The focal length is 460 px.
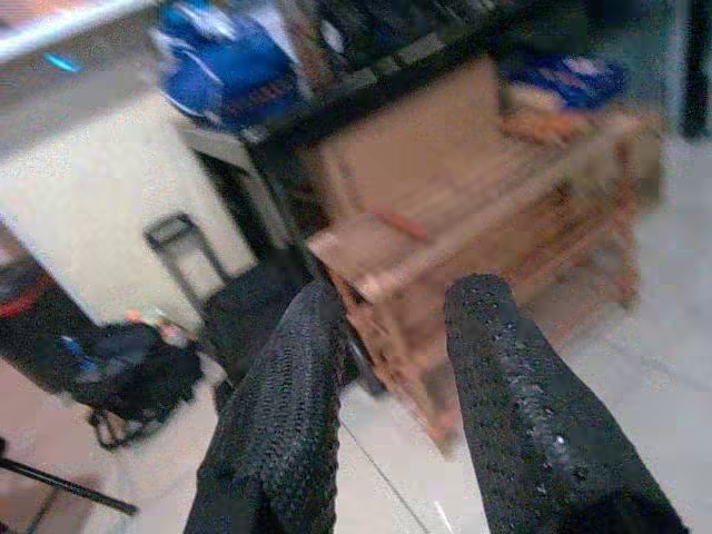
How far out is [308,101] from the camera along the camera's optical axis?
0.808 metres

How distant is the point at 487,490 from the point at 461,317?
1.18 inches

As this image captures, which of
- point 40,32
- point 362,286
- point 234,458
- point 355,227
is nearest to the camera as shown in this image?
point 234,458

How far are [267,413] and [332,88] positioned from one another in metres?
0.831

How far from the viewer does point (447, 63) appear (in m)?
0.894

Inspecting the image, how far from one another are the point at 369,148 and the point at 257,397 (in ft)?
2.778

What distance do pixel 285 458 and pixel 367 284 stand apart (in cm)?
61.5

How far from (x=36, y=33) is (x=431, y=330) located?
113.5cm

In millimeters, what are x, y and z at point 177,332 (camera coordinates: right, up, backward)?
(-525, -196, -1316)

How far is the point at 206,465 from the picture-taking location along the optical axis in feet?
0.204

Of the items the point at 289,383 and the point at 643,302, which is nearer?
the point at 289,383

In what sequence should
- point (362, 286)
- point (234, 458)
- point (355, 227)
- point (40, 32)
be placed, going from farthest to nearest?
point (40, 32)
point (355, 227)
point (362, 286)
point (234, 458)

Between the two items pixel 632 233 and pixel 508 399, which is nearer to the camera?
pixel 508 399

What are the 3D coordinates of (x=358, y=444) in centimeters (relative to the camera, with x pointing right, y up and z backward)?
(0.3, -38.4, -96.4)

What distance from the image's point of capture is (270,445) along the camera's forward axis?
2.36 inches

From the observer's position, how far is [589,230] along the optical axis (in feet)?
2.861

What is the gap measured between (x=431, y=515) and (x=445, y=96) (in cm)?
80.6

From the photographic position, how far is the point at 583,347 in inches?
37.92

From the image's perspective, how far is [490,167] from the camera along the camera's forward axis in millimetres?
842

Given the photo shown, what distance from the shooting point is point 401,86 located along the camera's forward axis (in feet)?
2.844

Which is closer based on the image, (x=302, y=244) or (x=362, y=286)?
(x=362, y=286)

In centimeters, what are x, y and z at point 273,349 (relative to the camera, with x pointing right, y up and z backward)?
(-1.4, -1.4, -7.5)

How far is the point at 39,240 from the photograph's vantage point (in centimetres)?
122.6
